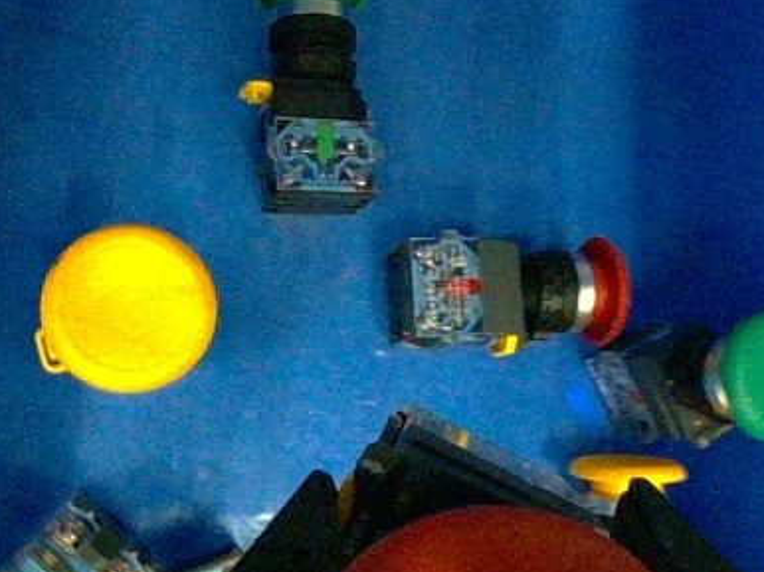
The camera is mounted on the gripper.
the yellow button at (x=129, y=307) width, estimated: 36 mm.
